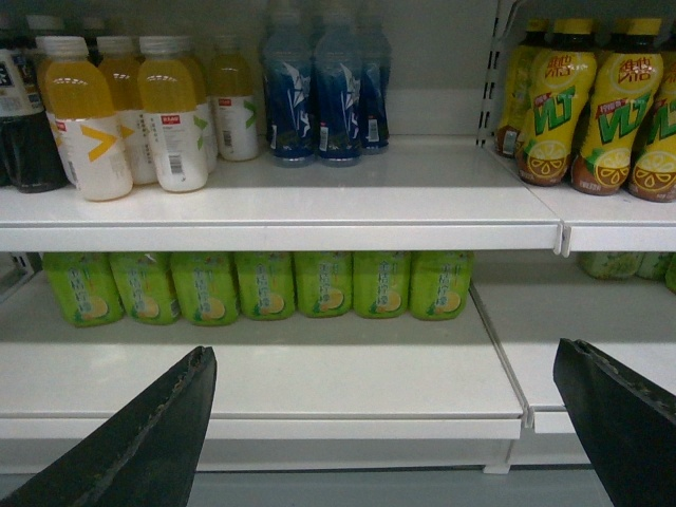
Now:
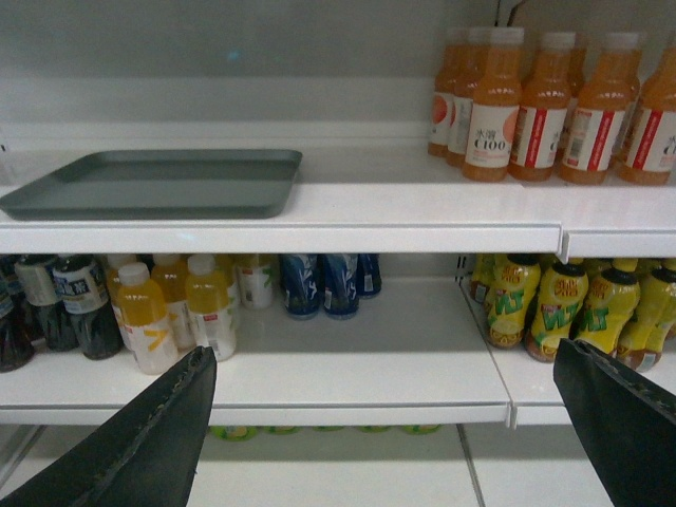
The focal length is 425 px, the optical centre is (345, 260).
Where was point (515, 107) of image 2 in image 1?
out of view
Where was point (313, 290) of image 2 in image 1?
[305, 126]
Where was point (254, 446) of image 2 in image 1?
[234, 331]
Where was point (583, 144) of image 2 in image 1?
out of view
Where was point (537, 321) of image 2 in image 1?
[589, 138]
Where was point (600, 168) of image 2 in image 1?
out of view
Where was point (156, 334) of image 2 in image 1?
[100, 136]
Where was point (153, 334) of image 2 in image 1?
[95, 135]
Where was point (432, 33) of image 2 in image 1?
out of view
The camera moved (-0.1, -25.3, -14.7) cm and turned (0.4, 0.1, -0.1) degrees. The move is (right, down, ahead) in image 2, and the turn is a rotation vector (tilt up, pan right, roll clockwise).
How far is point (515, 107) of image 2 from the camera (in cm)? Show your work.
In image 1: out of view, so can't triangulate
Depth by eye ≈ 56.3 cm
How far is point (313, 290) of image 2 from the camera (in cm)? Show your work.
In image 1: (305, 126)
Lens distortion: small
Corrected for the turn = (305, 126) rotated by (-0.4, -0.1, 0.1) degrees = (305, 129)
Disparity in y = 129 − 290 = -161 px
Pixels from centre = 129 − 260 = -131 px
Depth = (focal length × move down − pixels from centre × move ahead) ÷ disparity = (425 × (-25.3) − (-131) × (-14.7)) ÷ (-161) = (-10752.5 − 1925.7) ÷ (-161) = -12678.2 ÷ (-161) = 78.7 cm
